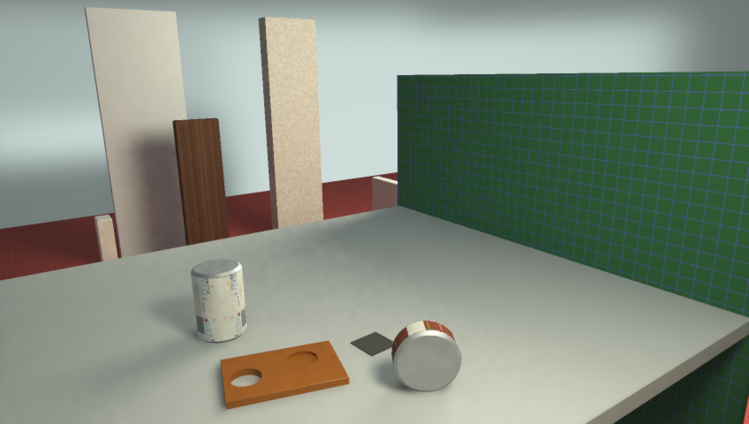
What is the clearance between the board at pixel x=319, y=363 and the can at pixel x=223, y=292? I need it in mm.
about 63 millimeters
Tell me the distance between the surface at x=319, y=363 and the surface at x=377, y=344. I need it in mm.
about 101 millimeters
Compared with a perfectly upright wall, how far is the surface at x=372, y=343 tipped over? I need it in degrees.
about 90°
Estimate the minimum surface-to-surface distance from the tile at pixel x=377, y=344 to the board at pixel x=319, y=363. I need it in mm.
about 31 millimeters
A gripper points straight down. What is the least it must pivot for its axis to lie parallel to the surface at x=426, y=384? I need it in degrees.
about 0°
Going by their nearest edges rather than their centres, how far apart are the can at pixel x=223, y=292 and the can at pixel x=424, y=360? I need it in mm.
about 257 millimeters
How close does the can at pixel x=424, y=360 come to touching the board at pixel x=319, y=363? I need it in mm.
about 60 millimeters
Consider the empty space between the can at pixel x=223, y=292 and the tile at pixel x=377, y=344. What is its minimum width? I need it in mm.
about 168 millimeters
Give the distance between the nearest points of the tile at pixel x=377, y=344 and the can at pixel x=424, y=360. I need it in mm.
about 71 millimeters
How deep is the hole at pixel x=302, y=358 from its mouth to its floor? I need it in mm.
about 4 millimeters
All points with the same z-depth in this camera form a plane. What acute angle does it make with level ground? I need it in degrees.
about 75°
